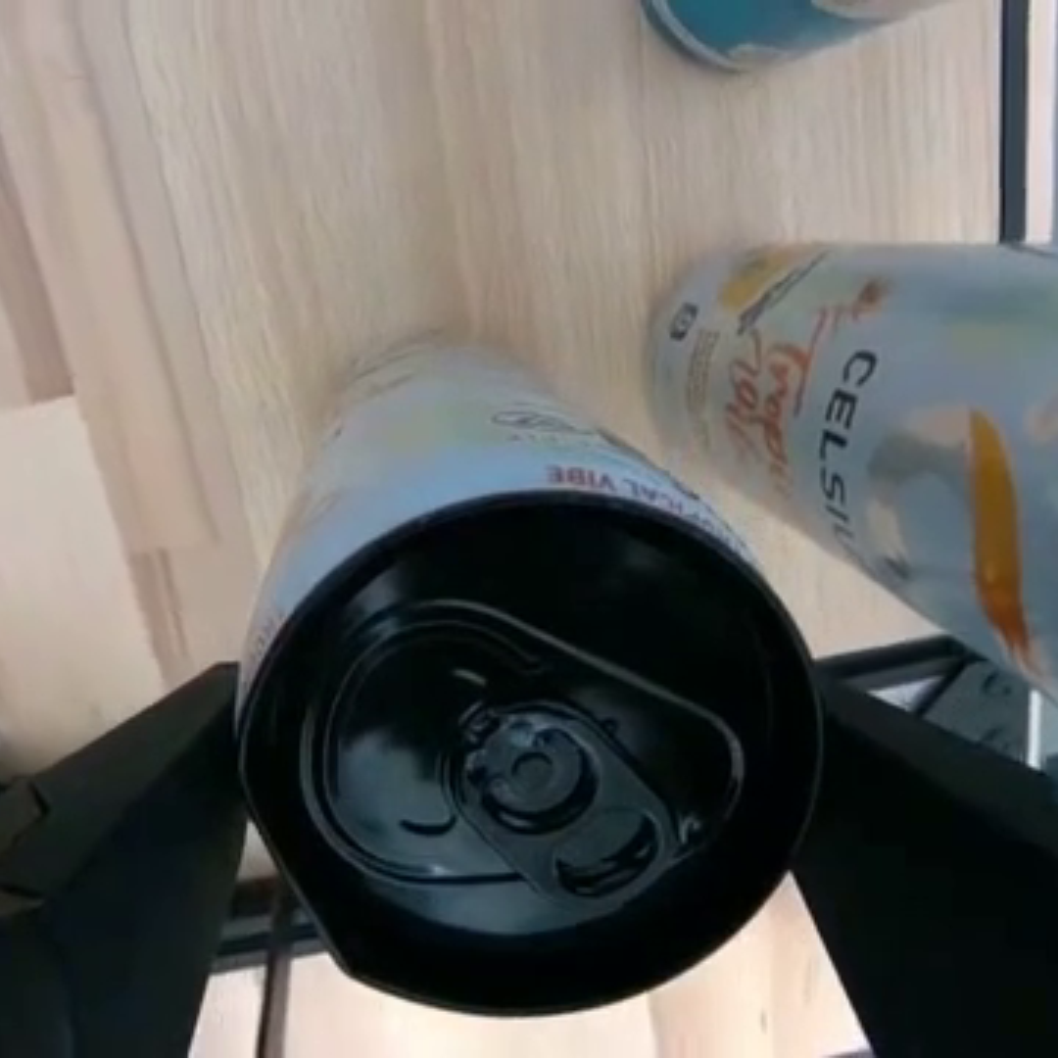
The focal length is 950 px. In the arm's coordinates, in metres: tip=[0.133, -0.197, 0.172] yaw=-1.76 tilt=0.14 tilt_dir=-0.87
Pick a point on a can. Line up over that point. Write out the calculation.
Can: pixel (530, 695)
Spot straight below the gripper: (521, 692)
Offset right in the image ≈ -0.002 m
Offset up in the image ≈ 0.008 m
Image right, in the arm's axes = (cos(yaw), sin(yaw)) = (cos(-1.76), sin(-1.76)) = (-0.188, -0.982)
Image up, in the arm's axes = (-sin(yaw), cos(yaw)) = (0.982, -0.188)
Move = offset right × image right + offset up × image up = -0.002 × (-0.188, -0.982) + 0.008 × (0.982, -0.188) = (0.008, 0.000) m
Target = tip + move = (0.133, -0.197) + (0.008, 0.000) = (0.141, -0.197) m
Length of the move = √(0.008² + 0.000²) = 0.008 m
Lined up before moving (within 0.02 m)? 0.008 < 0.02, so yes
